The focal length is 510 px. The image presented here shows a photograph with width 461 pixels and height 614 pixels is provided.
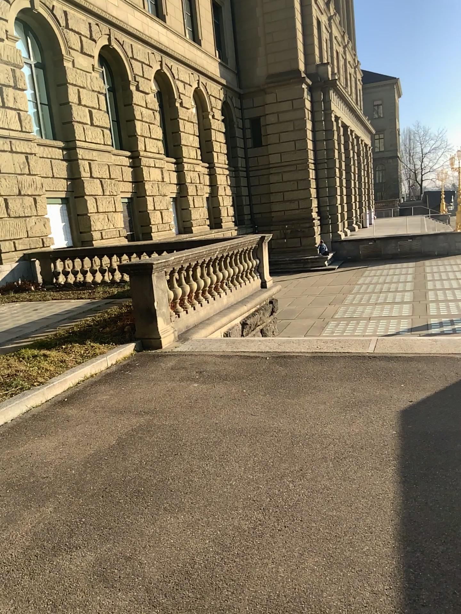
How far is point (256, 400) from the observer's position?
4207mm

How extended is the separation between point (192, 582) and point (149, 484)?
0.91 m

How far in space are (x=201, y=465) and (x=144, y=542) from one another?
2.57 feet

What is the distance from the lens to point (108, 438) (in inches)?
146

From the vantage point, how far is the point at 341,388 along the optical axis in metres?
4.27

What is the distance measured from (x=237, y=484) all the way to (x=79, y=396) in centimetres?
252

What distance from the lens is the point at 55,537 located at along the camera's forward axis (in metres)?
2.54

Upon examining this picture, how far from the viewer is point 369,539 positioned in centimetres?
231

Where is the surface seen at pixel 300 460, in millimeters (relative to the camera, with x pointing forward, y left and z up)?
(3115, -432, -980)

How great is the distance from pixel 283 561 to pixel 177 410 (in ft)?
6.75

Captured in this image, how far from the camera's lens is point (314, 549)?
2285mm

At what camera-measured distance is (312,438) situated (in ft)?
11.2

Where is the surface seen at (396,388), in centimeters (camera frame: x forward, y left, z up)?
(412, -135, -72)

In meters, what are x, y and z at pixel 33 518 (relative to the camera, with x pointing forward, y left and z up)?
(2.72, 1.04, -1.16)

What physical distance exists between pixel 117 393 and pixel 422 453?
2841mm

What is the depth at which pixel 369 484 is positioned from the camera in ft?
9.07

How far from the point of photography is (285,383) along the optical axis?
14.9 ft
